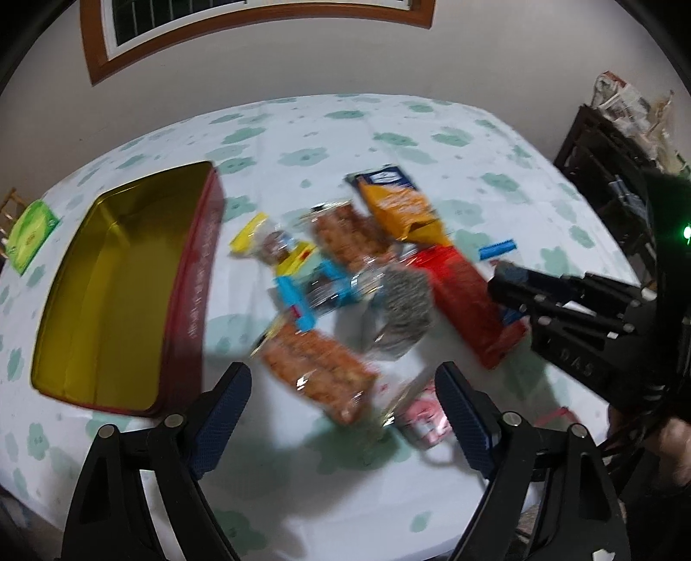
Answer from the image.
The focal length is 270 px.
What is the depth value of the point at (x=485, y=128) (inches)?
16.8 inches from the camera.

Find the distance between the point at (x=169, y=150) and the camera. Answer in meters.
0.332 meters or so.

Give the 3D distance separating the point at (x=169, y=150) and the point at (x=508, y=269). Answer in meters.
Best guess: 0.504 meters.

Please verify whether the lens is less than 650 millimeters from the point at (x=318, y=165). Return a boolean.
true

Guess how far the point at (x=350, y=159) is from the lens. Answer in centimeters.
Close to 30.4 centimeters.

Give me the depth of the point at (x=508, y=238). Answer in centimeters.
It's 25.0 centimeters away.

